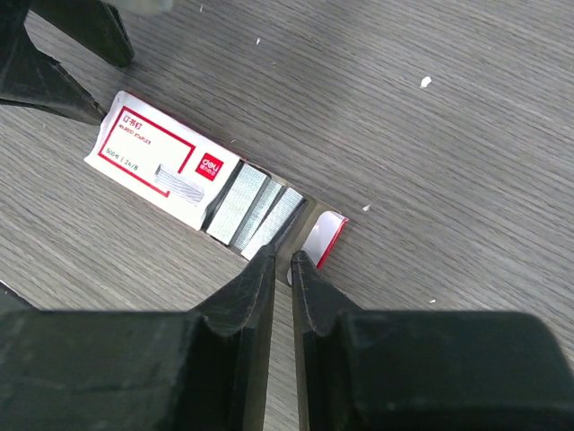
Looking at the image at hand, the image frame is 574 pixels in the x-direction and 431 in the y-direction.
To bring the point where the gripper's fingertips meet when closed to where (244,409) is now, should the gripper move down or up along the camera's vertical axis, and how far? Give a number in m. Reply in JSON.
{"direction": "down", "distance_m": 0.022}

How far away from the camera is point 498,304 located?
5.81 inches

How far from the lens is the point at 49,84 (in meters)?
0.114

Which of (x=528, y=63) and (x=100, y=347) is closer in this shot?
(x=100, y=347)

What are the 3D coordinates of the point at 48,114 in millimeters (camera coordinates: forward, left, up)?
(182, 126, 53)

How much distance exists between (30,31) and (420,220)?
222 millimetres

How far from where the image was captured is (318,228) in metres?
0.156

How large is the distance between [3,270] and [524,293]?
25.2 cm

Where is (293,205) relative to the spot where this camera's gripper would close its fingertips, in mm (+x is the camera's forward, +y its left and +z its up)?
(9, -5, 22)

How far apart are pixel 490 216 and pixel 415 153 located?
42 mm

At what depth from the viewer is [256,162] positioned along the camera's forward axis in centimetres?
16.5

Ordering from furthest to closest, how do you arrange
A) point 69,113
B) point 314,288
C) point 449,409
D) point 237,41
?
point 237,41 > point 69,113 > point 314,288 > point 449,409

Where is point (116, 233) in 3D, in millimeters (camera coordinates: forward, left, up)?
(174, 86, -9)

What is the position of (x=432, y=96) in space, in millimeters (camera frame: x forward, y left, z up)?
(155, -64, 53)

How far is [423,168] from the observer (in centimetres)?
15.4

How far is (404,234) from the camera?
0.506 ft

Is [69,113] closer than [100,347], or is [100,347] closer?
[100,347]

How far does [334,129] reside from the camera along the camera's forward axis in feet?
0.527

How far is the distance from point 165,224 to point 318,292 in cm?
10.2

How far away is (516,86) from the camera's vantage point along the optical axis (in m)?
0.150

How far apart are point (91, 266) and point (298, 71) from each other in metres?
0.139

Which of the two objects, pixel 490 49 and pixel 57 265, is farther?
pixel 57 265

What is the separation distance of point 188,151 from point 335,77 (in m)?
0.075

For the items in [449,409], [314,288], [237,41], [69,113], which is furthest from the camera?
[237,41]

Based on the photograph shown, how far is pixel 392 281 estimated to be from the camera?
15.4cm

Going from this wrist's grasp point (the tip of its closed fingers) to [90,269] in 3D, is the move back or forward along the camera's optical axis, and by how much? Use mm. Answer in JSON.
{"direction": "forward", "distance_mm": 26}

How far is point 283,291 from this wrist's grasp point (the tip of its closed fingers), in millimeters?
20
